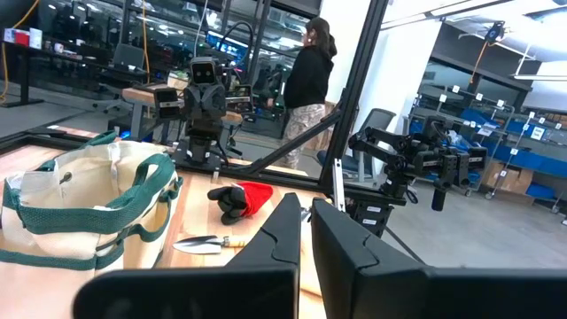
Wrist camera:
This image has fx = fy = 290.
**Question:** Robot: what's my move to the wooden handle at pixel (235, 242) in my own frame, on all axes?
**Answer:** Should be 0.094 meters to the left, 0.230 meters down and 0.303 meters forward.

